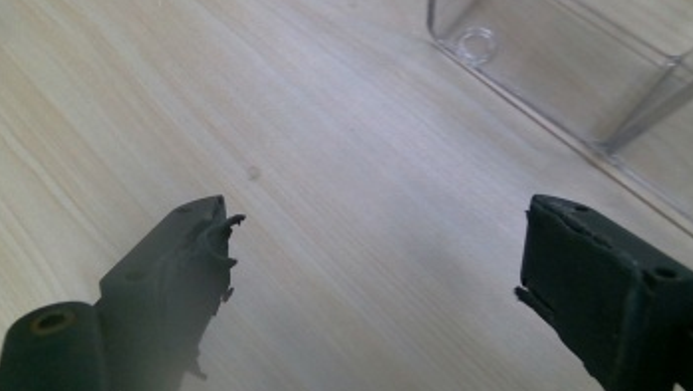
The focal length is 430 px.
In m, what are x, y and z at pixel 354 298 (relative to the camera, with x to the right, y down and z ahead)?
(0.003, 0.039, 0.162)

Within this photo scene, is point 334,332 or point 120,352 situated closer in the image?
point 120,352

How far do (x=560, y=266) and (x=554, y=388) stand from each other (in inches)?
3.40

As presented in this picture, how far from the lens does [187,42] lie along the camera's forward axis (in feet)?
0.642

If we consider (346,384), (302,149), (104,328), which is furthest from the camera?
(302,149)

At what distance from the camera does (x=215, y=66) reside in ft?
0.626

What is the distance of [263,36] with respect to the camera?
0.190 m

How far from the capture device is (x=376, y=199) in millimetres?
168

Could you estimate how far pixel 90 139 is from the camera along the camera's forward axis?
0.634 feet

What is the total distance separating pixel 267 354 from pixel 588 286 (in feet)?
0.395

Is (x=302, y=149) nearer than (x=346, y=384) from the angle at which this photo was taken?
No

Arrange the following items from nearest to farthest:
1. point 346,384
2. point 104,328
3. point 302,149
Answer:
1. point 104,328
2. point 346,384
3. point 302,149

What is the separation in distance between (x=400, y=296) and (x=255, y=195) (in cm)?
7.0

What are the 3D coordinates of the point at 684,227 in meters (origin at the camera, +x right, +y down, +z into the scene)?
(0.118, 0.011, 0.151)

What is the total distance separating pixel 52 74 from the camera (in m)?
0.204

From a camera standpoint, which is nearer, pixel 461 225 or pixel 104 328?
pixel 104 328

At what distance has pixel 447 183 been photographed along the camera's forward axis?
16.6cm

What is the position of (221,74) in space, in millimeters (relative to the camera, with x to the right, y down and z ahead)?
(-55, -53, 190)

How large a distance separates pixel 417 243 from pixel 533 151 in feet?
0.182

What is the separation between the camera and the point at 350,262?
16.5 centimetres

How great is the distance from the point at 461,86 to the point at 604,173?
6.2 cm

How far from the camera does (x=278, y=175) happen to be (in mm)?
176
